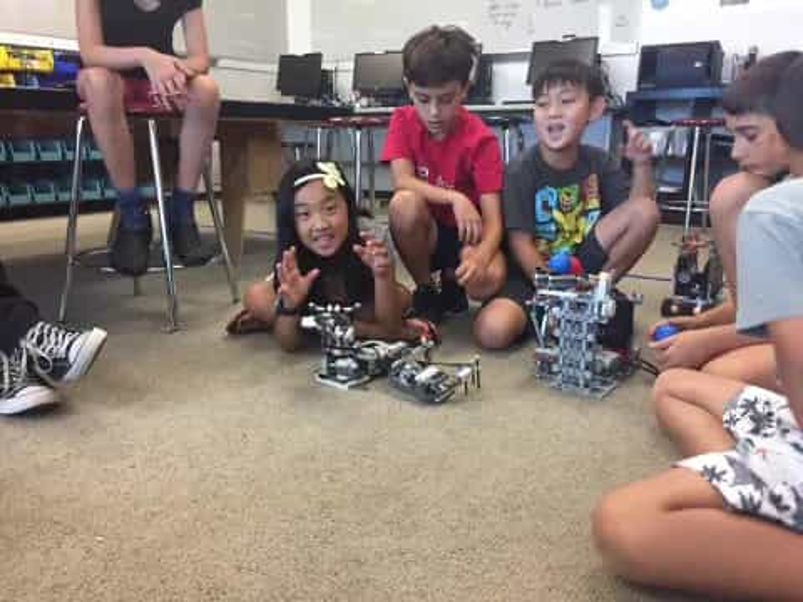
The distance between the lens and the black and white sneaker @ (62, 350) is 7.5 ft.
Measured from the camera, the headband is 8.4 ft away.
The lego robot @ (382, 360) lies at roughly 8.0 ft from the camera.
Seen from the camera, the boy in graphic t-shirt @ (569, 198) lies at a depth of 9.2 ft.
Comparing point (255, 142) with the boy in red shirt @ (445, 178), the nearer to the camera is the boy in red shirt @ (445, 178).
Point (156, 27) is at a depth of 10.2 ft.
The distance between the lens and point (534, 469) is 6.7 ft.
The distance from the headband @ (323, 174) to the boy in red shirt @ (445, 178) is 1.5 ft.
